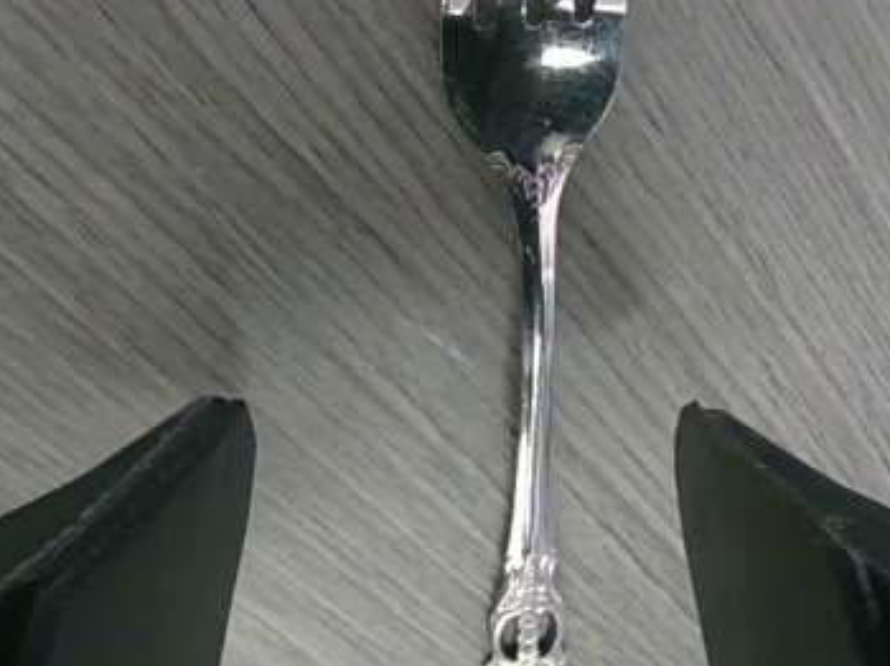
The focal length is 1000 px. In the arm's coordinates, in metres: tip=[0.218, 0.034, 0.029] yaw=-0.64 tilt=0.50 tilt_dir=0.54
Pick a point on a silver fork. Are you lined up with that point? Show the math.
Silver fork: at (527, 57)
Where the gripper would land: (440, 379)
Error right in the image ≈ 0.013 m
Error up in the image ≈ 0.053 m
Image right, in the arm's axes = (cos(yaw), sin(yaw)) = (cos(-0.64), sin(-0.64)) = (0.802, -0.597)
Image up, in the arm's axes = (-sin(yaw), cos(yaw)) = (0.597, 0.802)
Move = error right * image right + error up * image up = 0.013 * (0.802, -0.597) + 0.053 * (0.597, 0.802) = (0.042, 0.035) m
Target = tip + move = (0.218, 0.034) + (0.042, 0.035) = (0.260, 0.069) m
Length of the move = sqrt(0.042^2 + 0.035^2) = 0.055 m
Lined up (within 0.02 m)? 0.055 >= 0.02, so no
